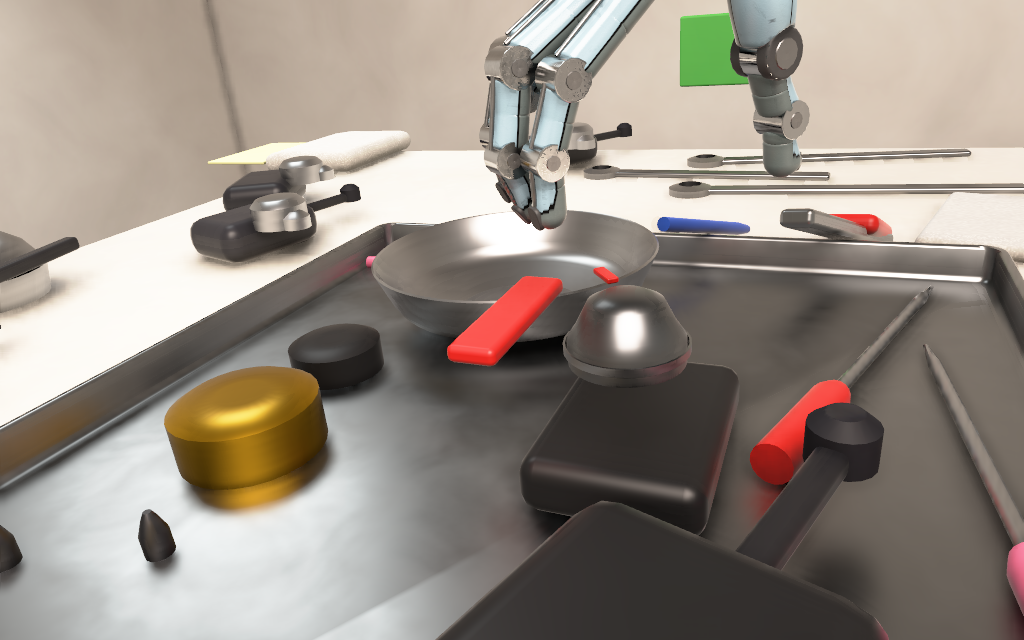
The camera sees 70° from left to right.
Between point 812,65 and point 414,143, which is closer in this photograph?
point 812,65

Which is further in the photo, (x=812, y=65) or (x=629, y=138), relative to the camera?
(x=629, y=138)

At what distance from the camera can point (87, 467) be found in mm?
428

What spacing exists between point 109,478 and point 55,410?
6.9 cm

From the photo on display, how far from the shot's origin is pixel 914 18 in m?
1.853

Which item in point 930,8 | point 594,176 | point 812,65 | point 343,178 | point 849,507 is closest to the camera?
point 849,507

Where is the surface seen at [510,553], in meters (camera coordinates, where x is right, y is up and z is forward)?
(-0.001, -0.106, 0.331)

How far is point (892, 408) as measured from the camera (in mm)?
415

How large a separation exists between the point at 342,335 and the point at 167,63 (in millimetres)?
2455

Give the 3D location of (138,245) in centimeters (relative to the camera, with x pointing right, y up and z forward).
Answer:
(-46.1, 9.2, 89.9)

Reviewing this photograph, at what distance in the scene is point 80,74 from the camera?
2.244 meters

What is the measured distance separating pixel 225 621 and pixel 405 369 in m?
0.229

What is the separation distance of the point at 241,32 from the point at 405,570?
2.765 metres

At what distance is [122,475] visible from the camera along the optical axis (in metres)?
0.417

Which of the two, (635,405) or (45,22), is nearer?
(635,405)

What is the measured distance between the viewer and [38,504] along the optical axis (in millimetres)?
397

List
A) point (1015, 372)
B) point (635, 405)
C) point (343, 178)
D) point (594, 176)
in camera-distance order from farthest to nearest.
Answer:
1. point (343, 178)
2. point (594, 176)
3. point (1015, 372)
4. point (635, 405)

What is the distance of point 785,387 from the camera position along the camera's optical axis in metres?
0.446

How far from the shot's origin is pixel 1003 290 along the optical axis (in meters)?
0.520

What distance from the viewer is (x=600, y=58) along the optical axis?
0.289 meters

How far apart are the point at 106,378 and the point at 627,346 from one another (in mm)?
354

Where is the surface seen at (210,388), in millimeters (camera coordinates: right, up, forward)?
(-177, -40, 429)

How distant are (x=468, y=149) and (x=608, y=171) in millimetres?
1541
